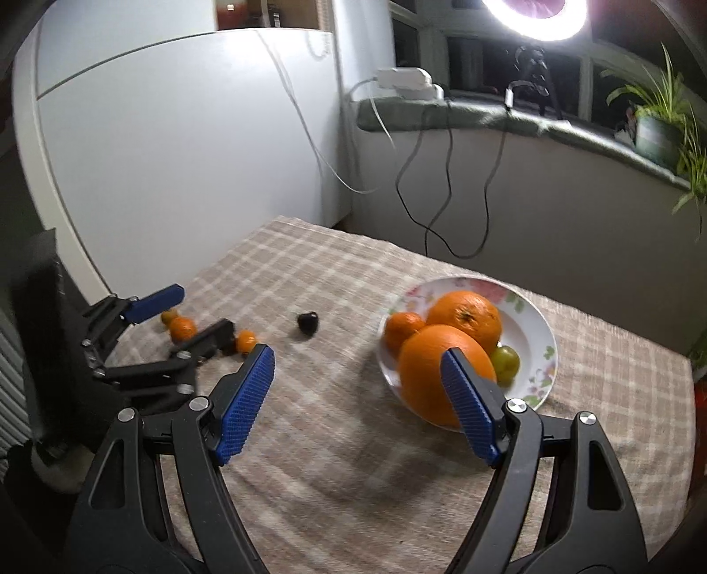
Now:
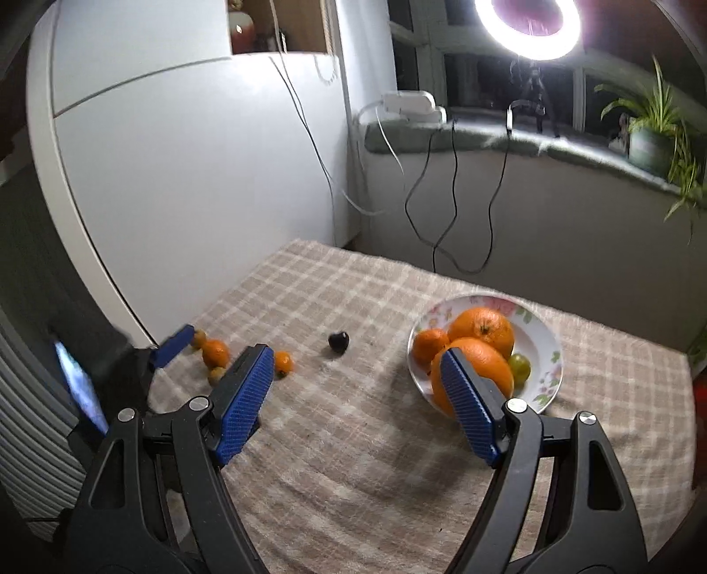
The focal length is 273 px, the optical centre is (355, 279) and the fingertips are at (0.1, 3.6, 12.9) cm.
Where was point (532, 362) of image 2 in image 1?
[521, 357]
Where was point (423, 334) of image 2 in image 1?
[396, 317]
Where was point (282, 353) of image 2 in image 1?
[248, 333]
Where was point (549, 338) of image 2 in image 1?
[543, 331]
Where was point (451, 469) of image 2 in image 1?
[419, 474]
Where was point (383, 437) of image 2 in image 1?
[346, 432]
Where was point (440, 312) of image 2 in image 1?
[421, 295]
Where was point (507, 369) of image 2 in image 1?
[489, 362]
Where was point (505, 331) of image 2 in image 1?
[491, 319]
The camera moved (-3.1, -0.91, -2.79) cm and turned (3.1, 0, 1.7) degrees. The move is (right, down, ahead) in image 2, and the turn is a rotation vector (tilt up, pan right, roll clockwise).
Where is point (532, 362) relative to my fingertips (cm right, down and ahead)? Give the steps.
Match in image 1: (521, 357)
Lens distortion: too large to triangulate
Estimated depth: about 24.8 cm
Right of the camera: about 19.8 cm
Down from the camera: about 9.4 cm
Offset = (right, down, depth) - fingertips = (19.8, 9.4, 24.8) - (0.1, 3.6, 12.9) = (19.7, 5.8, 11.9) cm
Between the fingers? no
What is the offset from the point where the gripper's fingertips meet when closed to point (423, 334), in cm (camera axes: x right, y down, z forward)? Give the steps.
Match in image 1: (396, 317)
Lens distortion: too large to triangulate
Estimated depth: about 25.8 cm
Right of the camera: about 6.7 cm
Down from the camera: about 5.4 cm
Offset = (right, down, depth) - fingertips = (6.7, 5.4, 25.8) - (0.1, 3.6, 12.9) = (6.6, 1.8, 12.9) cm
Between the fingers? no
